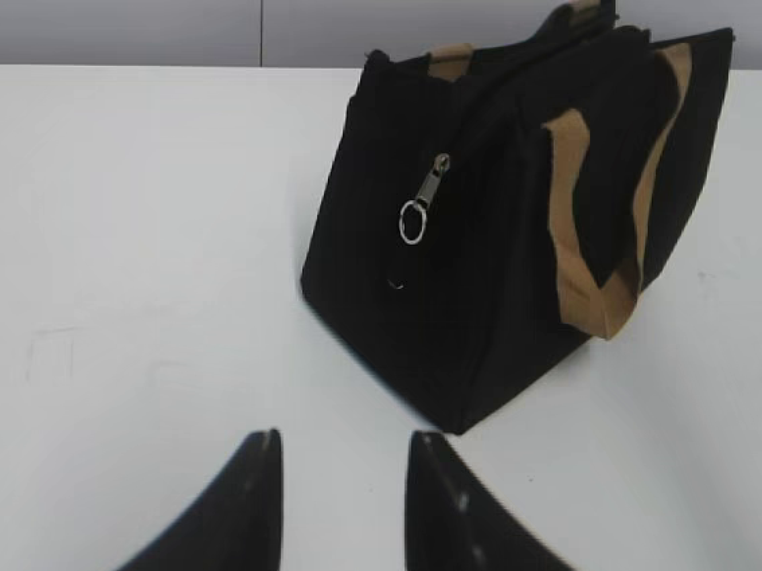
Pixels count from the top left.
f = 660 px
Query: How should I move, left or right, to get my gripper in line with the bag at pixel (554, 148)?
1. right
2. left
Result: 1
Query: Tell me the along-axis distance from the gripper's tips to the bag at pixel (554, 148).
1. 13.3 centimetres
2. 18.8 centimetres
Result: 2
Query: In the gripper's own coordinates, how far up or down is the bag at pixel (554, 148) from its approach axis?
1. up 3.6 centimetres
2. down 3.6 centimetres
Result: 1
